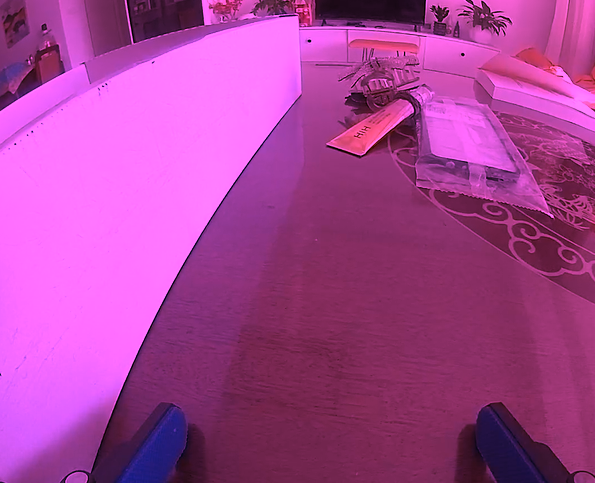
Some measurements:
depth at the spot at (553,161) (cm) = 26.5
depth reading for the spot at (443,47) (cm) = 224.5
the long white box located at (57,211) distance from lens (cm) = 8.8
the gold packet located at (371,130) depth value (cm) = 27.6
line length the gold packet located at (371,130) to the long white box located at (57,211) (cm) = 24.4
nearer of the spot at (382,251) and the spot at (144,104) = spot at (144,104)
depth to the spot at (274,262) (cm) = 17.4
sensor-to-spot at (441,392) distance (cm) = 11.3
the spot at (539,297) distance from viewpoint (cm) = 14.3
